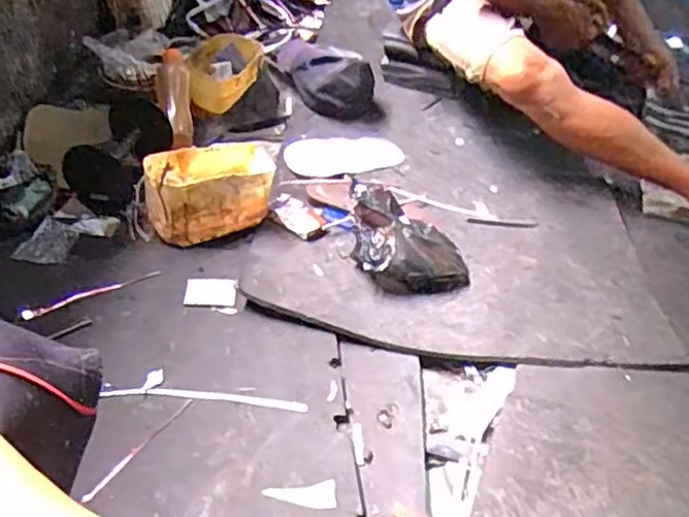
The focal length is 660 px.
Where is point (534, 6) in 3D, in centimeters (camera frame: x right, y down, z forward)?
(38.8, -52.9, 148.1)

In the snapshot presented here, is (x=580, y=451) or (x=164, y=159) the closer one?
(x=580, y=451)

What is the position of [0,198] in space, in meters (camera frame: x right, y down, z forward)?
(-0.518, -0.091, 0.934)

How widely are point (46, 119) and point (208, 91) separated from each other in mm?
311

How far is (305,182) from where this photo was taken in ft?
3.911

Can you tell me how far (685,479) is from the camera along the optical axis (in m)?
0.759

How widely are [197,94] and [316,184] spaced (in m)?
0.304

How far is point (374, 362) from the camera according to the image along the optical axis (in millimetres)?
890

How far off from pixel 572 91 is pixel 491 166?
23.7 centimetres

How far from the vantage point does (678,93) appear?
1.523 m

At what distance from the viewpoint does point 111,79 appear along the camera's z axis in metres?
1.260

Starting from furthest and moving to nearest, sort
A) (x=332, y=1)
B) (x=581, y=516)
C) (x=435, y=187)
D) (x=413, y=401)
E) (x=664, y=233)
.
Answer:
(x=332, y=1) > (x=435, y=187) > (x=664, y=233) > (x=413, y=401) > (x=581, y=516)

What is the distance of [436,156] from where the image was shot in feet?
4.506

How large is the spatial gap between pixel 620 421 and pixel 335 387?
1.074 feet

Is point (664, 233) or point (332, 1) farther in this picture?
point (332, 1)

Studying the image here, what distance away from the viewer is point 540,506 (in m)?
0.741

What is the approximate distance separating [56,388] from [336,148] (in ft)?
3.310

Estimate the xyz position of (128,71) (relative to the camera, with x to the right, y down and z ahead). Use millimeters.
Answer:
(-433, -373, 1278)

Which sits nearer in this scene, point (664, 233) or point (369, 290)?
point (369, 290)

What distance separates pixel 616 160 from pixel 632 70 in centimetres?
43.7

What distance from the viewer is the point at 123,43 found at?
1.296m

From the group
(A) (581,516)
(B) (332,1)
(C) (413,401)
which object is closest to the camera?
(A) (581,516)

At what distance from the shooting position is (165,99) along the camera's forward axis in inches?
49.59
